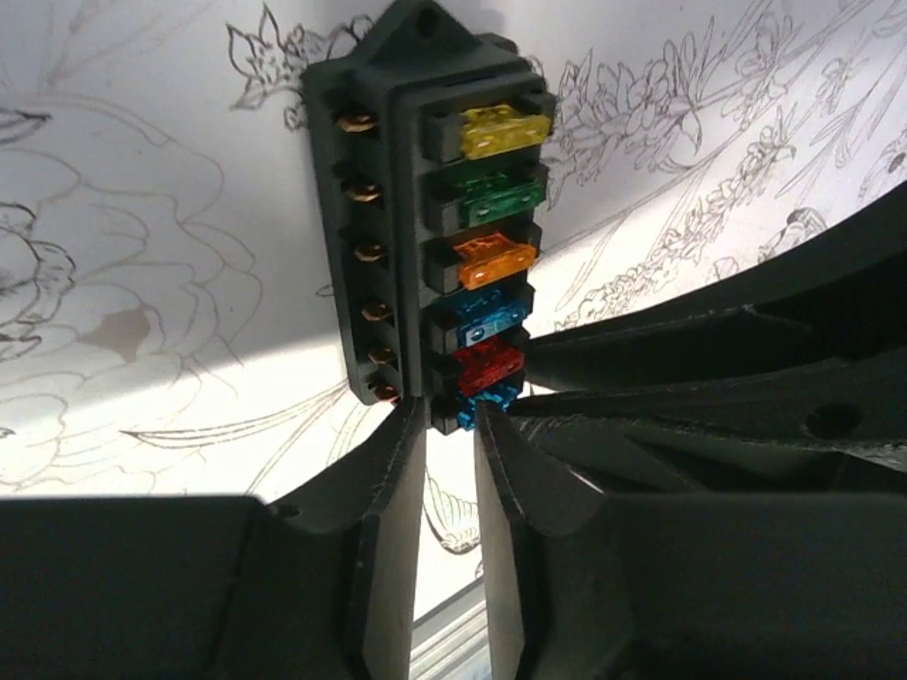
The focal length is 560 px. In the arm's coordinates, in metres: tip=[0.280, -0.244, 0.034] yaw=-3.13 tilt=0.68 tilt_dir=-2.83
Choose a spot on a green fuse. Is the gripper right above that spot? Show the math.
Green fuse: pixel (499, 194)
Going straight down, the gripper lands at: (431, 408)
Gap right in the picture ≈ 0.016 m
Gap up in the picture ≈ 0.059 m
Picture right, in the arm's axes = (cos(yaw), sin(yaw)) = (cos(-3.13), sin(-3.13)) = (-1.000, -0.012)
Picture up, in the arm's axes = (-sin(yaw), cos(yaw)) = (0.012, -1.000)
Move = gap right × picture right + gap up × picture up = 0.016 × (-1.000, -0.012) + 0.059 × (0.012, -1.000) = (-0.015, -0.059) m
Target = tip + move = (0.280, -0.244) + (-0.015, -0.059) = (0.265, -0.303) m
Distance to move = √((-0.015)² + (-0.059)²) = 0.061 m
Lined up (within 0.02 m)? 0.061 ≥ 0.02, so no
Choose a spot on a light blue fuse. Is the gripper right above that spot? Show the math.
Light blue fuse: pixel (464, 418)
Going straight down, the gripper lands at: (431, 408)
Gap right in the picture ≈ 0.006 m
Gap up in the picture ≈ -0.002 m
Picture right, in the arm's axes = (cos(yaw), sin(yaw)) = (cos(-3.13), sin(-3.13)) = (-1.000, -0.012)
Picture up, in the arm's axes = (-sin(yaw), cos(yaw)) = (0.012, -1.000)
Move = gap right × picture right + gap up × picture up = 0.006 × (-1.000, -0.012) + (-0.002) × (0.012, -1.000) = (-0.006, 0.002) m
Target = tip + move = (0.280, -0.244) + (-0.006, 0.002) = (0.274, -0.242) m
Distance to move = √((-0.006)² + 0.002²) = 0.006 m
Lined up (within 0.02 m)? 0.006 < 0.02, so yes
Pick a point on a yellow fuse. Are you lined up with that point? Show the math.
Yellow fuse: pixel (499, 128)
Going straight down, the gripper lands at: (431, 408)
Gap right in the picture ≈ 0.014 m
Gap up in the picture ≈ 0.074 m
Picture right, in the arm's axes = (cos(yaw), sin(yaw)) = (cos(-3.13), sin(-3.13)) = (-1.000, -0.012)
Picture up, in the arm's axes = (-sin(yaw), cos(yaw)) = (0.012, -1.000)
Move = gap right × picture right + gap up × picture up = 0.014 × (-1.000, -0.012) + 0.074 × (0.012, -1.000) = (-0.013, -0.074) m
Target = tip + move = (0.280, -0.244) + (-0.013, -0.074) = (0.267, -0.318) m
Distance to move = √((-0.013)² + (-0.074)²) = 0.075 m
Lined up (within 0.02 m)? 0.075 ≥ 0.02, so no
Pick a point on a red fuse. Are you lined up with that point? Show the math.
Red fuse: pixel (486, 361)
Going straight down, the gripper lands at: (431, 408)
Gap right in the picture ≈ 0.015 m
Gap up in the picture ≈ 0.012 m
Picture right, in the arm's axes = (cos(yaw), sin(yaw)) = (cos(-3.13), sin(-3.13)) = (-1.000, -0.012)
Picture up, in the arm's axes = (-sin(yaw), cos(yaw)) = (0.012, -1.000)
Move = gap right × picture right + gap up × picture up = 0.015 × (-1.000, -0.012) + 0.012 × (0.012, -1.000) = (-0.015, -0.012) m
Target = tip + move = (0.280, -0.244) + (-0.015, -0.012) = (0.265, -0.256) m
Distance to move = √((-0.015)² + (-0.012)²) = 0.019 m
Lined up (within 0.02 m)? 0.019 < 0.02, so yes
